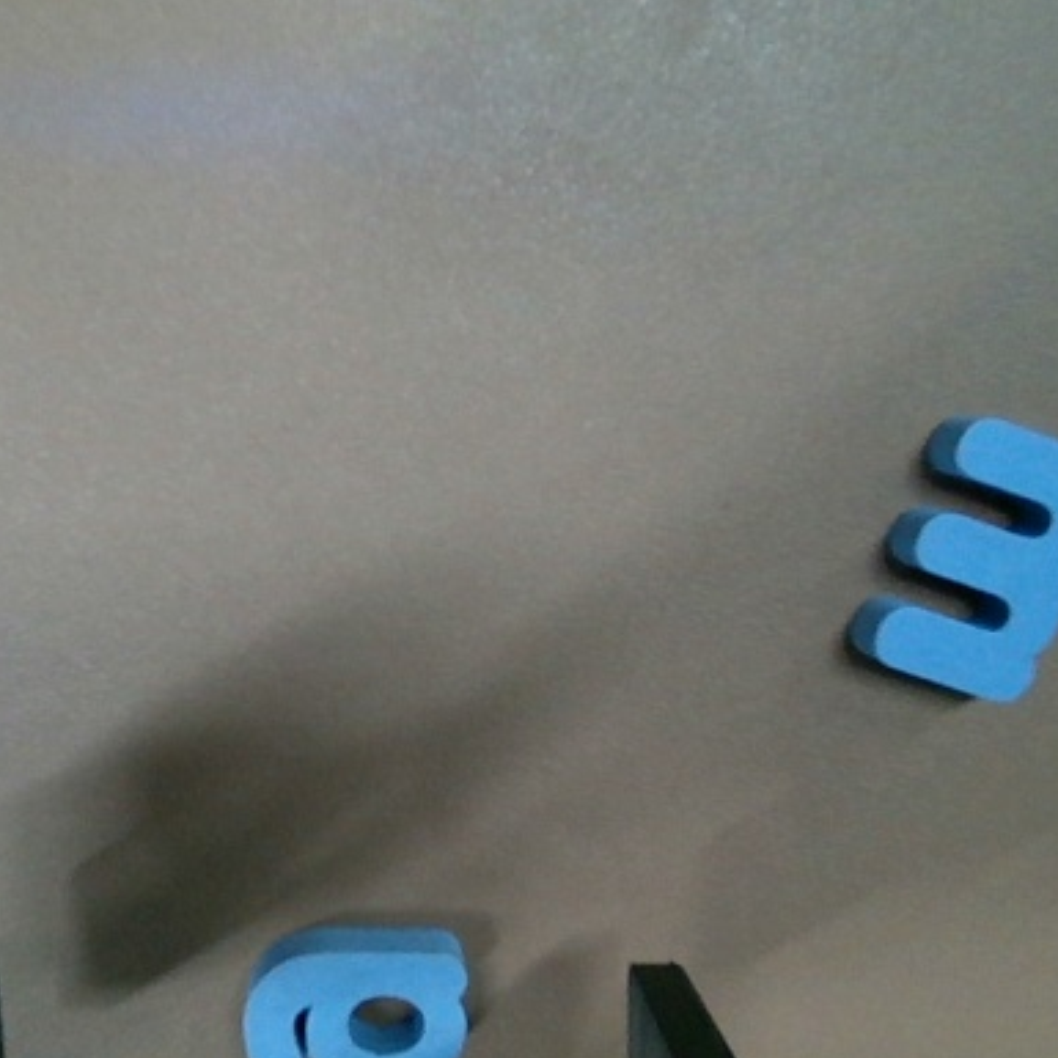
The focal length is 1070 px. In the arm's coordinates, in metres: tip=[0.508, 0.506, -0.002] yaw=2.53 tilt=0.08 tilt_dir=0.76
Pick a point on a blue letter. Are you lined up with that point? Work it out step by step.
Blue letter: at (317, 976)
Where the gripper would land: (317, 982)
Offset right in the image ≈ 0.000 m
Offset up in the image ≈ 0.006 m
Image right, in the arm's axes = (cos(yaw), sin(yaw)) = (cos(2.53), sin(2.53)) = (-0.819, 0.574)
Image up, in the arm's axes = (-sin(yaw), cos(yaw)) = (-0.574, -0.819)
Move = offset right * image right + offset up * image up = 0.000 * (-0.819, 0.574) + 0.006 * (-0.574, -0.819) = (-0.003, -0.005) m
Goal = tip + move = (0.508, 0.506) + (-0.003, -0.005) = (0.505, 0.501) m
Distance to move = sqrt((-0.003)^2 + (-0.005)^2) = 0.006 m
Lined up (within 0.02 m)? 0.006 < 0.02, so yes
